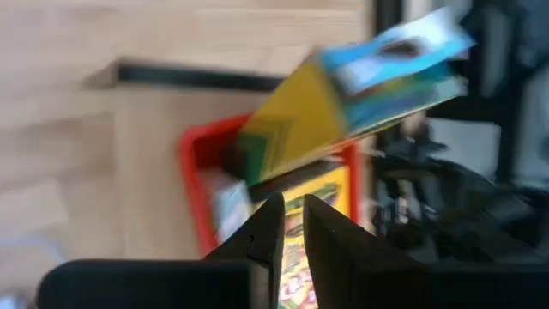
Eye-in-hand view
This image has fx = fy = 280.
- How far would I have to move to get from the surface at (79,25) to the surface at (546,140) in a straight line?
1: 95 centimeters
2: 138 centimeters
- 1
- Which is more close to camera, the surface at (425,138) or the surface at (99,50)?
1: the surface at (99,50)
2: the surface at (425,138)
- 1
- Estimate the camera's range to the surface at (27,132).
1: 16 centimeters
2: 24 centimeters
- 2
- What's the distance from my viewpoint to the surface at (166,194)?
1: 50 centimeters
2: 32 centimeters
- 2
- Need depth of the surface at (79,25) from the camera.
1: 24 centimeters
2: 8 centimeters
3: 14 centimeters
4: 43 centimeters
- 1
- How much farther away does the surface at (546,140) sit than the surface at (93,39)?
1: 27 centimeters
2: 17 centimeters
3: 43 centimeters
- 3
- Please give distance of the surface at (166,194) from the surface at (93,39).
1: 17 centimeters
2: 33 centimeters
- 1
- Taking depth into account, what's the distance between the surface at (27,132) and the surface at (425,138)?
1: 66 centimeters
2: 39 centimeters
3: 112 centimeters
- 1
